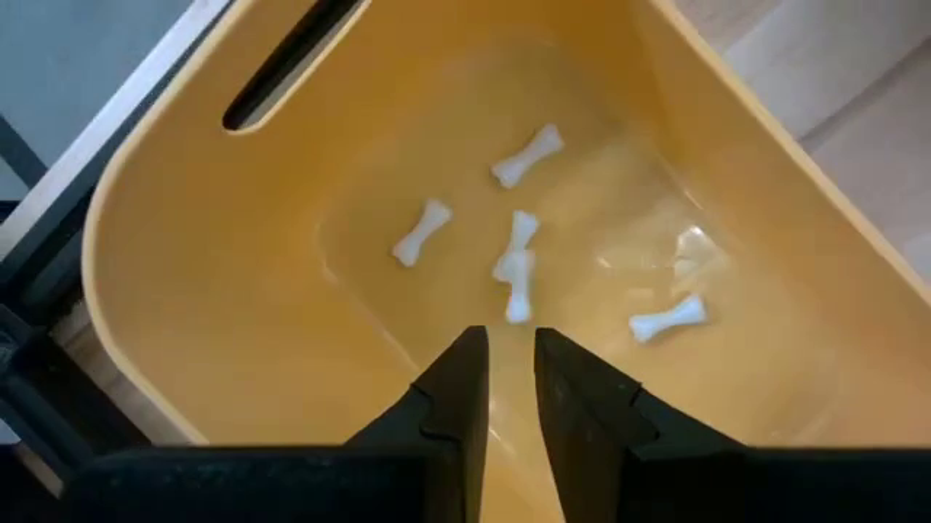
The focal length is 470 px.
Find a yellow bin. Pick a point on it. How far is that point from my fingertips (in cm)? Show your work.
Where the fingertips would meet: pixel (513, 348), depth ≈ 11.0 cm
Yellow bin: pixel (191, 314), depth ≈ 11.9 cm
Forward = object depth - fingertip depth = 11.9 - 11.0 = 0.9 cm
Right of the fingertips ≈ -8.1 cm
Down from the fingertips ≈ -0.7 cm
Total distance = sqrt(forward^2 + right^2 + down^2) = sqrt(0.9^2 + (-8.1)^2 + (-0.7)^2) = 8.2 cm
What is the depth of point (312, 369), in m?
0.14
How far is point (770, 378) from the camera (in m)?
0.16
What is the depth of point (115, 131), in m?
0.17
